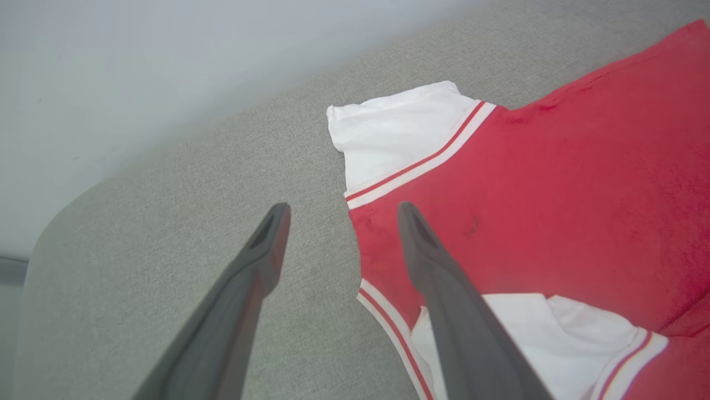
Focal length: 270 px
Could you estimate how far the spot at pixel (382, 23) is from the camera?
Roughly 49.0 cm.

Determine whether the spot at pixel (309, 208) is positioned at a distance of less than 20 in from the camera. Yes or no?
Yes

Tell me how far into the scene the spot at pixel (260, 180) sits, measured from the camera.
The camera is 28.5 cm from the spot at pixel (260, 180).

